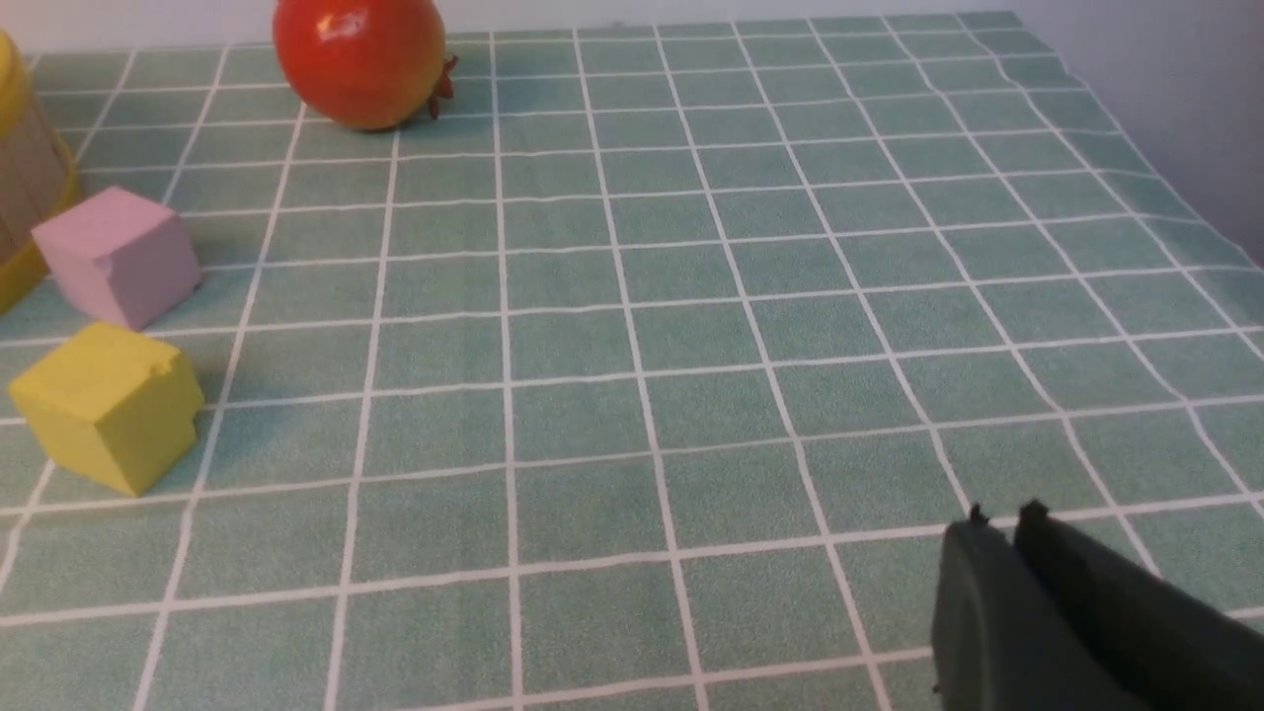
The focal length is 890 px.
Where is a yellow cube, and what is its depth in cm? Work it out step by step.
Pixel: (107, 398)
Opposite edges: (49, 458), (185, 356)
Apparent span = sqrt((185 - 49)^2 + (458 - 356)^2) = 170 px
Actual span: about 5.4 cm
Distance from the camera = focal length * actual span / apparent span = 890 * 5.4 / 170 = 28.3 cm
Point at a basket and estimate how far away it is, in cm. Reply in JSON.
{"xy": [41, 194], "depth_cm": 35.4}
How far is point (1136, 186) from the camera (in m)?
0.436
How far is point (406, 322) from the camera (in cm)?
34.5
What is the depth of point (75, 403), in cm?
26.2
